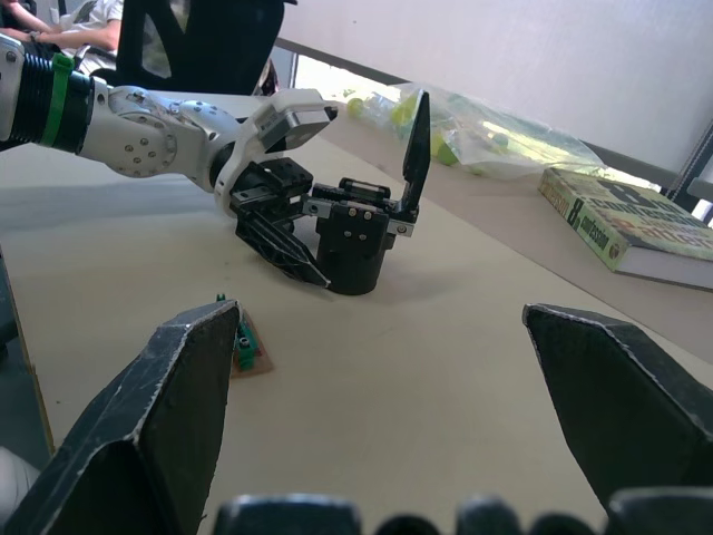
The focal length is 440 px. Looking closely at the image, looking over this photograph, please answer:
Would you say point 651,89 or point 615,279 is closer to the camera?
point 615,279

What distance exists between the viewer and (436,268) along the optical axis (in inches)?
14.59

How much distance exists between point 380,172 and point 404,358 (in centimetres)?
35.4

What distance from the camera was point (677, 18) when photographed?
2.651 feet

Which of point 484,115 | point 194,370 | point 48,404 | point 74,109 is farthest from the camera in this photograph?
point 484,115

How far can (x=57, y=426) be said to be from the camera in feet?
0.599

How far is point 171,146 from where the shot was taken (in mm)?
322

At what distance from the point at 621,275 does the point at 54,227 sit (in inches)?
19.80

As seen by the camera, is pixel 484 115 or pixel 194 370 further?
pixel 484 115

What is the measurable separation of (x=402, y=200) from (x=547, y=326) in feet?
0.684

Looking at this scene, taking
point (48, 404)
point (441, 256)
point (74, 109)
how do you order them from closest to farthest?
point (48, 404) < point (74, 109) < point (441, 256)

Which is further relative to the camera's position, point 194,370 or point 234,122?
point 234,122

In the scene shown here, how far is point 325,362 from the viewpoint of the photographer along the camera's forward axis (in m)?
0.245

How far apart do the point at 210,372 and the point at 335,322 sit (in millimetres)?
201

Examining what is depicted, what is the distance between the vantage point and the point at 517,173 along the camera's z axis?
0.603m

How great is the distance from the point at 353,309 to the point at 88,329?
0.155 metres

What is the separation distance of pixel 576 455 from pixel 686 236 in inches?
20.74

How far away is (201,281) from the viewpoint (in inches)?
11.28

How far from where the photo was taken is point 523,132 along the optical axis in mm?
731

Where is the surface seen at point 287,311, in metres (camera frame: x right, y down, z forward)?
(-0.046, 0.029, 0.278)

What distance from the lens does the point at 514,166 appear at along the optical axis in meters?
0.592

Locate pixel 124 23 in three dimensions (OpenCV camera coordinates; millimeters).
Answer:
(-660, -672, 1202)

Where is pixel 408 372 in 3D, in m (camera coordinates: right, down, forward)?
(0.027, 0.061, 0.251)
